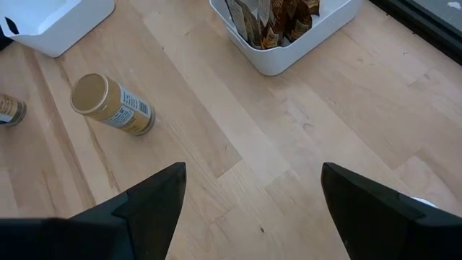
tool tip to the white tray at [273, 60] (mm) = 237
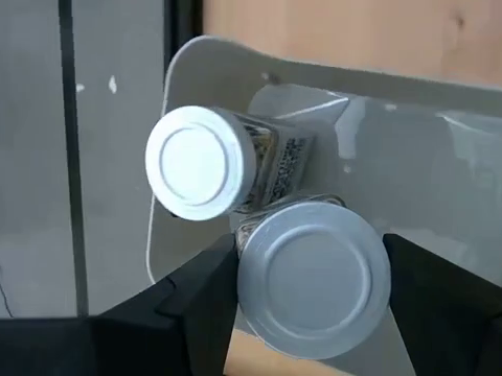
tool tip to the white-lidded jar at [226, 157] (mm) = 46
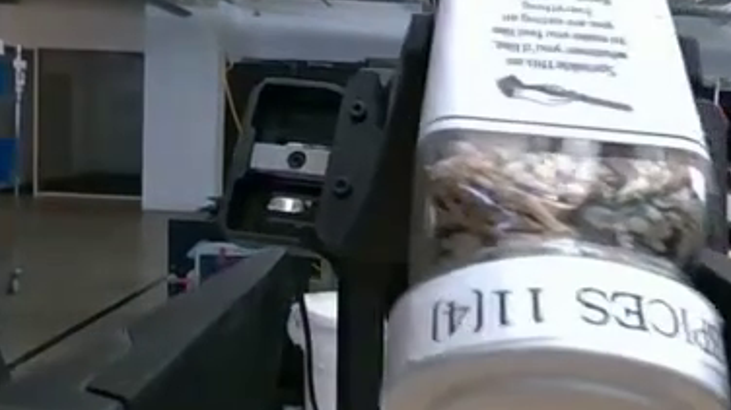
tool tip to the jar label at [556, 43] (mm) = 42
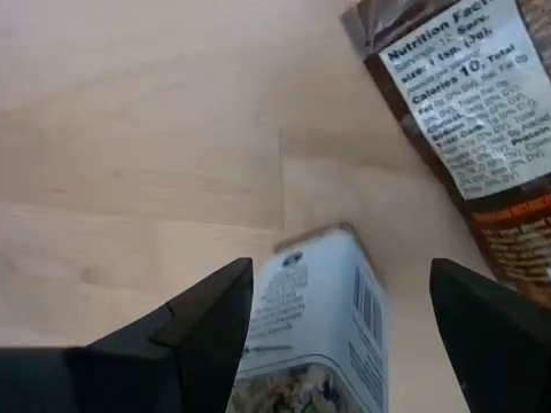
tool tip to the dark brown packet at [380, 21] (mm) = 81
